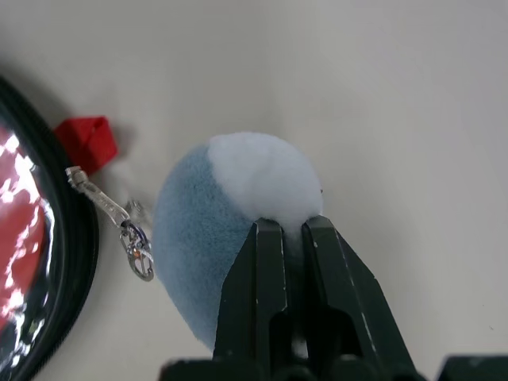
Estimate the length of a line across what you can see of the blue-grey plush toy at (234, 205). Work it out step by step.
True size ≈ 6.4 cm
Edge pixels: (167, 290), (285, 142)
Size in pixels = √((285 − 167)² + (290 − 142)²) = 189 px
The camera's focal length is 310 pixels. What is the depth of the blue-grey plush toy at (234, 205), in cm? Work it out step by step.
Distance = focal length × true size / size in pixels = 310 × 6.4 / 189 = 10.5 cm
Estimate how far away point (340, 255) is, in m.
0.073
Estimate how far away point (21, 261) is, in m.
0.142
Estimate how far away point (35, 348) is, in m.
0.141
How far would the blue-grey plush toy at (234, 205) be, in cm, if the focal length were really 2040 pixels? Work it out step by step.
Distance = focal length × true size / size in pixels = 2040 × 6.4 / 189 = 69.1 cm
